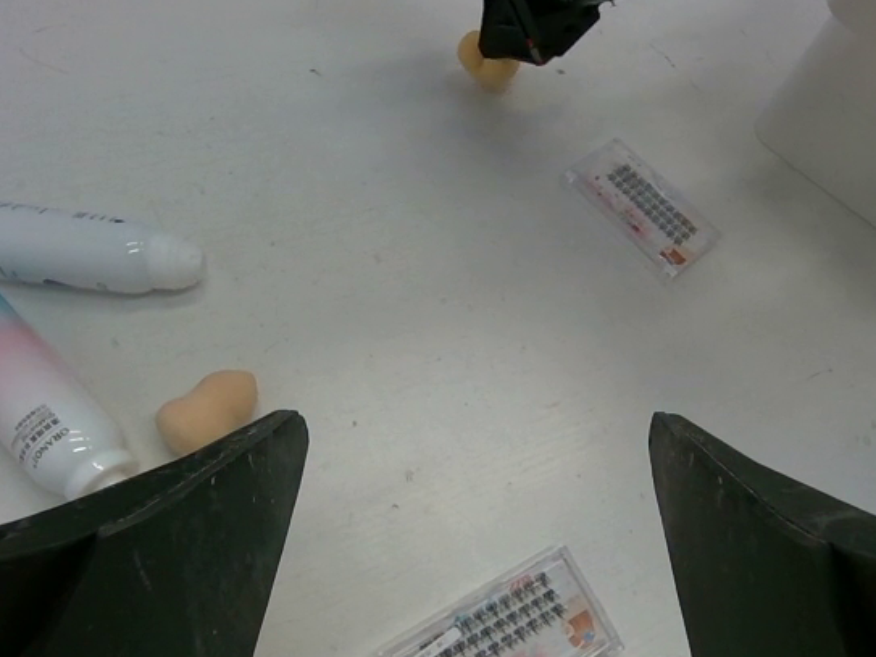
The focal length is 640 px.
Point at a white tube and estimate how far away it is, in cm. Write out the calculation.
Position in the image: (81, 251)
Edges: (92, 287), (101, 215)
Span in pixels = √((101 - 92)² + (287 - 215)²) = 73 px
Real span ≈ 4.2 cm
Distance from the camera = focal length × real span / span in pixels = 640 × 4.2 / 73 = 36.8 cm
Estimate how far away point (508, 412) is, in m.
0.40
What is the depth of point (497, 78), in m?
0.51
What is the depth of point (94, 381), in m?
0.36
